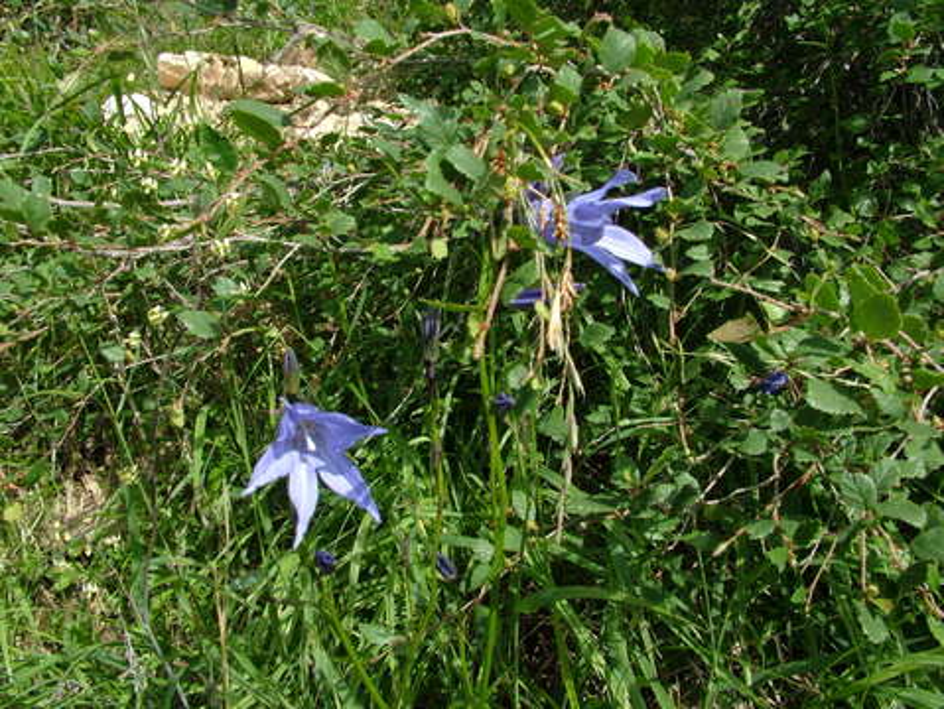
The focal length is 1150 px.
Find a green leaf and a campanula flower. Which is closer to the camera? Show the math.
Green leaf: at (830, 398), depth ≈ 37.6 cm
Campanula flower: at (598, 225), depth ≈ 41.8 cm
Depths: 37.6 < 41.8
Closer: green leaf
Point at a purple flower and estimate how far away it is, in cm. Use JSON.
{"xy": [314, 459], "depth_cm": 39.2}
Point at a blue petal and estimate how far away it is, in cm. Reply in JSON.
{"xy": [302, 499], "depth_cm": 38.7}
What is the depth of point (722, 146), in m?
0.453
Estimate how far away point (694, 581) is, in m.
0.433
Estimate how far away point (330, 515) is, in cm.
46.8
